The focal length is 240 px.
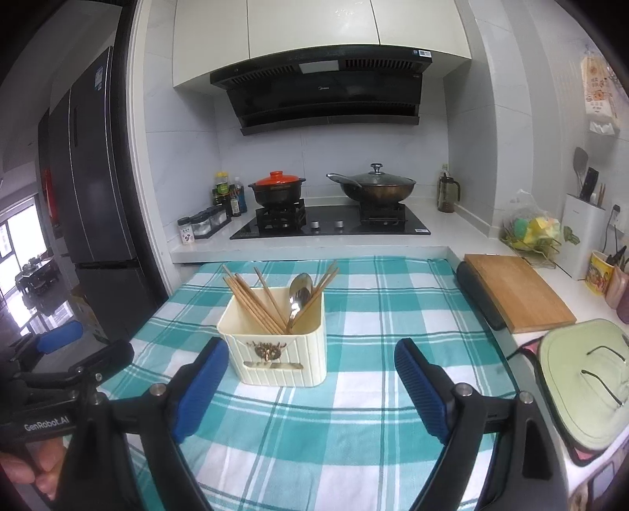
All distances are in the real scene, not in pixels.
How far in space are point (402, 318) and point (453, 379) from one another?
0.616ft

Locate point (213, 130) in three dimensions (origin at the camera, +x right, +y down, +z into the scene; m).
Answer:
(-0.530, -0.773, 1.082)

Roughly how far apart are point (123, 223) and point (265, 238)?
2.012 feet

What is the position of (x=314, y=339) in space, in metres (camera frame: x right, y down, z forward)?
(0.006, 0.092, 0.320)

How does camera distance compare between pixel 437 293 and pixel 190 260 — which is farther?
pixel 190 260

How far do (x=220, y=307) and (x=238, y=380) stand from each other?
253 mm

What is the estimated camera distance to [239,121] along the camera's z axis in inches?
39.39

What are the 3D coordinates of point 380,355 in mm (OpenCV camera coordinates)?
(129, 153, 414)

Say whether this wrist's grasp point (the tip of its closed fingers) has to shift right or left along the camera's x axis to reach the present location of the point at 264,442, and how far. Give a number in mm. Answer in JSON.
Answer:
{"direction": "left", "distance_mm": 67}

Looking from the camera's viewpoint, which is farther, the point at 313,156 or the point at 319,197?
the point at 319,197

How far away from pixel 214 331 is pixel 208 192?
85.8cm

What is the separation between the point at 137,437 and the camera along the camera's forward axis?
25.5 cm

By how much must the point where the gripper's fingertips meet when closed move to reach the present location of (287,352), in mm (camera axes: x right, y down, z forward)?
(-34, 78, 200)

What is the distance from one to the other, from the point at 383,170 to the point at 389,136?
18.2 cm

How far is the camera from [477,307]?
45.4 cm

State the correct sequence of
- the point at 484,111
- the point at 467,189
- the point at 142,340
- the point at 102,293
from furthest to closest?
the point at 102,293 → the point at 467,189 → the point at 484,111 → the point at 142,340

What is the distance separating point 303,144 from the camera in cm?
111.3

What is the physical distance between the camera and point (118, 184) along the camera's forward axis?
663 mm

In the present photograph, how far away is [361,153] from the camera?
109.2 centimetres

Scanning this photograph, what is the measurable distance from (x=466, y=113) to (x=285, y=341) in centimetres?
110.4

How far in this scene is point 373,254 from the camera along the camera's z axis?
0.73 metres

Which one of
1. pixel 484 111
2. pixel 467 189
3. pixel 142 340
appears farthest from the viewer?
pixel 467 189

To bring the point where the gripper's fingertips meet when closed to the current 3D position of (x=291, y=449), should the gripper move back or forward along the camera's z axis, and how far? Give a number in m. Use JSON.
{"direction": "forward", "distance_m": 0.141}

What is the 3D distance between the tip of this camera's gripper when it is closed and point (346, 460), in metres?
0.25

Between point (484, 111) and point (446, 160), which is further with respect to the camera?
point (446, 160)

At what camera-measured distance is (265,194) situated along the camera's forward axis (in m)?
0.94

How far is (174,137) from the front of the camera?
0.80m
